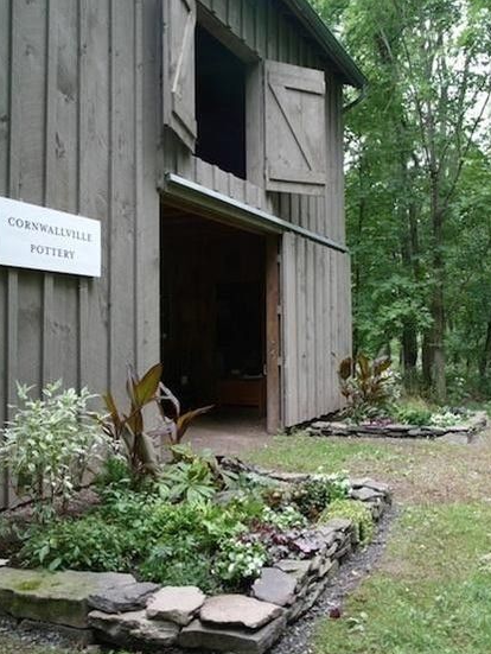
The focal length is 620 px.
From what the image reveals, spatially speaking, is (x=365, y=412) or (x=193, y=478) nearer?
(x=193, y=478)

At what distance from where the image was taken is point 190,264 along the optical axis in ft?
33.7

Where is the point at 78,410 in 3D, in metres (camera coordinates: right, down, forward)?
(-0.97, 0.48, 3.64)

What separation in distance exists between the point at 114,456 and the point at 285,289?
4.14 metres

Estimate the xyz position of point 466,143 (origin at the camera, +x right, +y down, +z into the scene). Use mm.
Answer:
(4036, -3353, 11376)

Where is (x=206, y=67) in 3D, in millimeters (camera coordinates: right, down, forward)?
(-533, -3600, 8714)

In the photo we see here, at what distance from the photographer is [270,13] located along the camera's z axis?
726 cm

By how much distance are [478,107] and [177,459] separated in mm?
10176

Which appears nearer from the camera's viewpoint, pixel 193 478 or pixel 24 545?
pixel 24 545

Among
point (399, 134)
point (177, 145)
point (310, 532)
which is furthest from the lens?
point (399, 134)

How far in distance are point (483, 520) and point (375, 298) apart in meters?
7.85

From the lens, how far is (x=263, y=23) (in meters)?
7.07

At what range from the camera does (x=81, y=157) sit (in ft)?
14.2

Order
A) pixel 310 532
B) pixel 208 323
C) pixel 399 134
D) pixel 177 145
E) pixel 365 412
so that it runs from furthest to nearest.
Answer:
1. pixel 399 134
2. pixel 208 323
3. pixel 365 412
4. pixel 177 145
5. pixel 310 532

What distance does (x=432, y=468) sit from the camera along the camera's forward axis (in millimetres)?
5498

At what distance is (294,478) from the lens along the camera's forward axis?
4.27 metres

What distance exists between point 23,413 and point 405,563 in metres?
2.12

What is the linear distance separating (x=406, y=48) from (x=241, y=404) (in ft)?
22.9

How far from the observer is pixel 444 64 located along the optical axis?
36.9 ft

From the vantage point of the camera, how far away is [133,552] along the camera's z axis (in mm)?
2887

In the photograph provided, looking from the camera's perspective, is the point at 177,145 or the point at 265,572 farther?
the point at 177,145

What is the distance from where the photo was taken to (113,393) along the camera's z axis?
4587mm

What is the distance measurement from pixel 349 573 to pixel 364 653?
865mm
